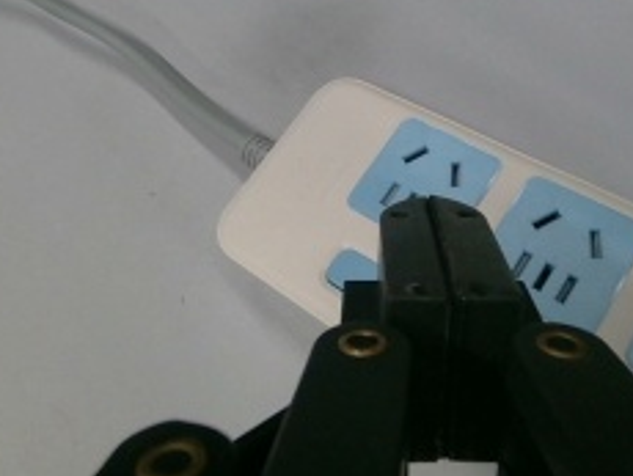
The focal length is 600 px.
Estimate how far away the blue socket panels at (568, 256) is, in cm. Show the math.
Actual size ≈ 3.4 cm
Edges: (501, 218), (621, 286)
Size in the image = √((621 - 501)² + (286 - 218)²) = 138 px
Distance from the camera = focal length × actual size / size in the image = 600 × 3.4 / 138 = 14.8 cm
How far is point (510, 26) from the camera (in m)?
0.22
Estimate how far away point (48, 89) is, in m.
0.27
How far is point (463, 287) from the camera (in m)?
0.07
